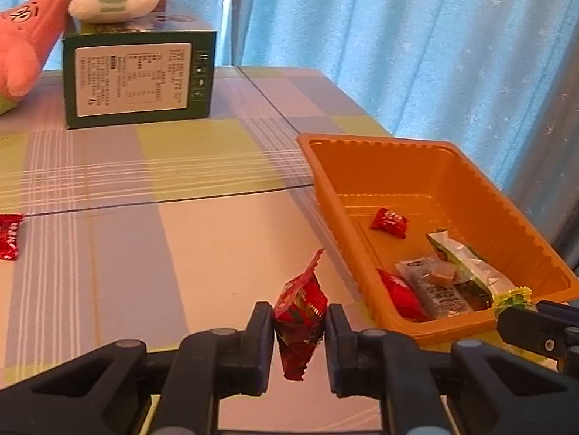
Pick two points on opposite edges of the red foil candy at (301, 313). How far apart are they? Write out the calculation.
Physical size ≈ 1.5 cm
Edge pixels: (274, 309), (324, 317)
Size in the image = √((324 − 274)² + (317 − 309)²) = 51 px
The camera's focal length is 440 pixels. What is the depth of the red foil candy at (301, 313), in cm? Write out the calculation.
Distance = focal length × physical size ÷ size in the image = 440 × 1.5 ÷ 51 = 12.9 cm
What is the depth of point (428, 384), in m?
0.076
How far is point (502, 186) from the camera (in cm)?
119.5
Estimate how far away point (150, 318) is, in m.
0.324
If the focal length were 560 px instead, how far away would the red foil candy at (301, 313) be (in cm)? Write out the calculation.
Distance = focal length × physical size ÷ size in the image = 560 × 1.5 ÷ 51 = 16.5 cm
